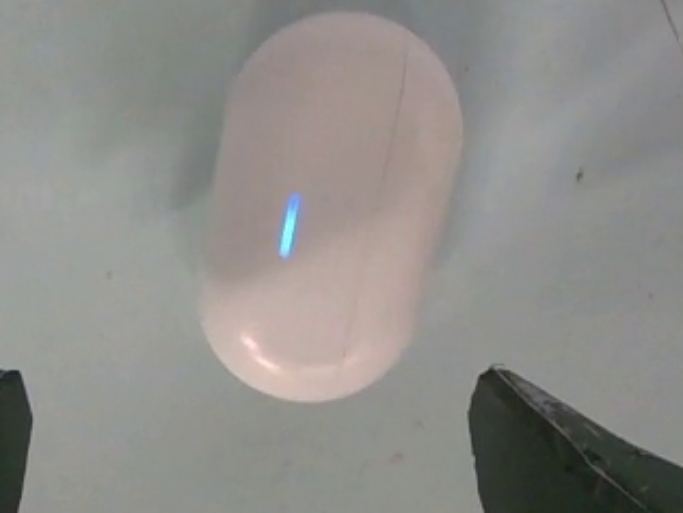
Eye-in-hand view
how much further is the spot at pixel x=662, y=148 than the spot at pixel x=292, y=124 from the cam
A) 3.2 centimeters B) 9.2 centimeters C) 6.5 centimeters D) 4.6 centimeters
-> A) 3.2 centimeters
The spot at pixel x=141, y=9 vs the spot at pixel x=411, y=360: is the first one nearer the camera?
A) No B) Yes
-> B) Yes
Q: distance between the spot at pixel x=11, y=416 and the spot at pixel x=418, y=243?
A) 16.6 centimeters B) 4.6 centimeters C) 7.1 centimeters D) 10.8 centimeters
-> C) 7.1 centimeters
